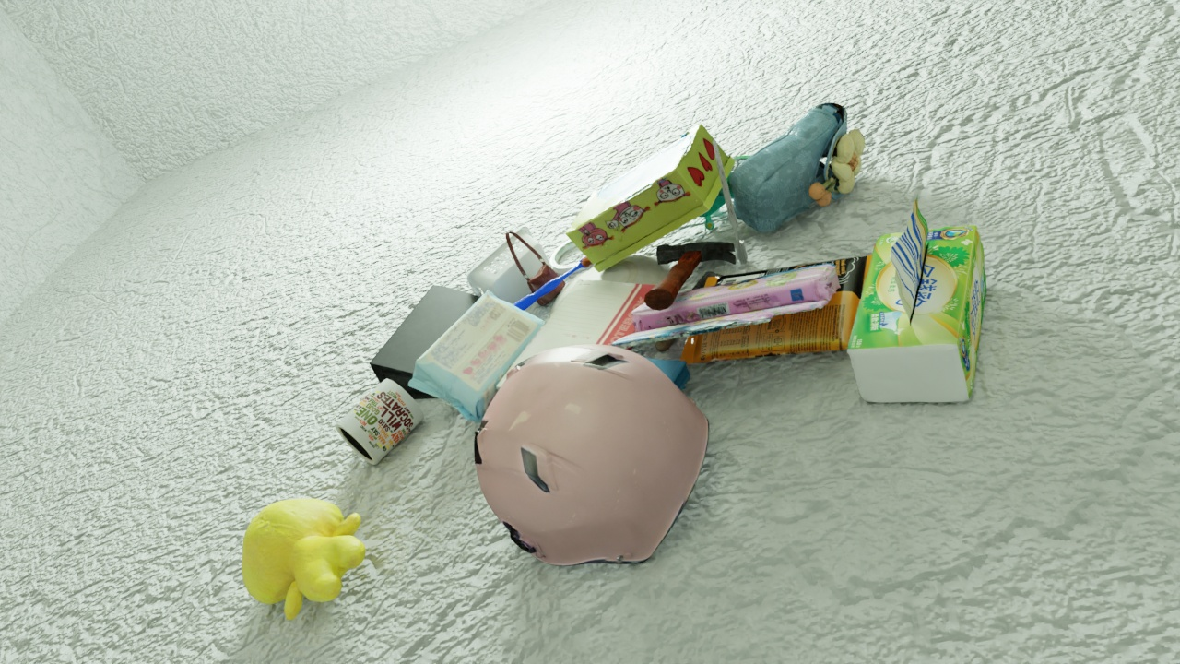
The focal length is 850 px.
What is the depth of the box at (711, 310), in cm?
92.7
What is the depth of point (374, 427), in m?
1.10
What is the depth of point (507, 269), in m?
1.28
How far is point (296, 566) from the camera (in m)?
0.92
